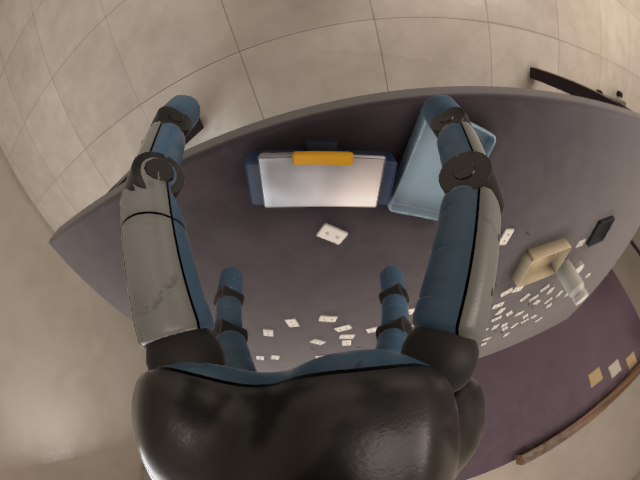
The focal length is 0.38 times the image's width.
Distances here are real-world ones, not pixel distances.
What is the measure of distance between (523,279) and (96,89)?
1673 millimetres

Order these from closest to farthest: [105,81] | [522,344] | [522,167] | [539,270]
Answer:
1. [522,167]
2. [539,270]
3. [105,81]
4. [522,344]

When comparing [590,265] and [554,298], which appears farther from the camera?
[554,298]

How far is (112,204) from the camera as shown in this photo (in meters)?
0.245

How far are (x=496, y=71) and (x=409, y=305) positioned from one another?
1.061 meters

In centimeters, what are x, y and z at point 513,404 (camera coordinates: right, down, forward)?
(100.9, 85.7, 76.4)

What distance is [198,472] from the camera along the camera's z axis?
0.023 metres

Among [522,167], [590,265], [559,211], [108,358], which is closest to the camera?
[522,167]

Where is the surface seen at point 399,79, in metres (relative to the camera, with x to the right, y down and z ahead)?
(0.304, -0.614, 0.753)

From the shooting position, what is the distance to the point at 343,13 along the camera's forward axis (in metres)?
0.578

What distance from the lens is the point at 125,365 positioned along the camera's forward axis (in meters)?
1.628

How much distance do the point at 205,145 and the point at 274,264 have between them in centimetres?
18.3

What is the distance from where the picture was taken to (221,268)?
33.8 centimetres

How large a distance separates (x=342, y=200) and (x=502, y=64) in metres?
1.131

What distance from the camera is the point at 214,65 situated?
684 millimetres

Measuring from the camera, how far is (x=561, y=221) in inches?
11.41

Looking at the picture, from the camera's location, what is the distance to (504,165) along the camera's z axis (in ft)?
0.741

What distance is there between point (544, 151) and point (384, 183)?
0.241 metres

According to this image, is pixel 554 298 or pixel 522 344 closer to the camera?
pixel 554 298

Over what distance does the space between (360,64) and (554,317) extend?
1343 mm

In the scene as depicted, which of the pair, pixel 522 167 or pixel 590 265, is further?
pixel 590 265

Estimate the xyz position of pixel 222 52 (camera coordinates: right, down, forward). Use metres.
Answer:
(-0.358, -0.689, 0.653)

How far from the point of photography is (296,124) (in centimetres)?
20.3
